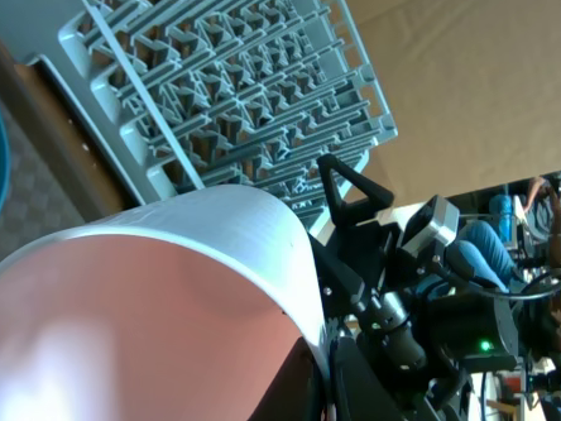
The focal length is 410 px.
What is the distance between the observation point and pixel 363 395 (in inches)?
2.60

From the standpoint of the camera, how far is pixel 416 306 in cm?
34.9

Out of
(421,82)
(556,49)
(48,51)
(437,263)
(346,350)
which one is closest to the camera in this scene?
(346,350)

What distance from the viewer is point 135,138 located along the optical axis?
1.163 ft

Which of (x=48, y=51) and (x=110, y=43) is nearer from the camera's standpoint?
(x=110, y=43)

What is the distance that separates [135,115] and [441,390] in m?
0.355

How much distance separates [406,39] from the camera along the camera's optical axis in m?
0.772

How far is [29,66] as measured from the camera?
1.159ft

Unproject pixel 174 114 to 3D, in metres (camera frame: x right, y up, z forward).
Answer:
(-0.111, 0.102, 0.451)

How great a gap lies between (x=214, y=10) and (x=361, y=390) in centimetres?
54.9

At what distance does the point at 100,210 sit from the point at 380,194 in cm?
25.0

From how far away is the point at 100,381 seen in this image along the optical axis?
13.0 centimetres

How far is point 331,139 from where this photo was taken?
66.2 centimetres

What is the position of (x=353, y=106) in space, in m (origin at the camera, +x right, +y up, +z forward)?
(0.129, 0.182, 0.714)

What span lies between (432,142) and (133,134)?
66.9 centimetres

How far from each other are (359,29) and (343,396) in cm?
84.7

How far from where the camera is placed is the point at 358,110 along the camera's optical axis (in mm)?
718

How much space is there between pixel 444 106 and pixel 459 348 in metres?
0.600

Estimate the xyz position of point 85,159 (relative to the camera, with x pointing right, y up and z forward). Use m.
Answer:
(-0.170, 0.044, 0.377)

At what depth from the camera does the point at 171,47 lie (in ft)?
1.480

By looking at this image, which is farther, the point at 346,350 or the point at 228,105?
the point at 228,105

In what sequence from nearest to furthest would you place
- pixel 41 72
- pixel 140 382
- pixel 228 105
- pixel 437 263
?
pixel 140 382
pixel 437 263
pixel 41 72
pixel 228 105

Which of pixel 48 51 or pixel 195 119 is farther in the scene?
pixel 195 119
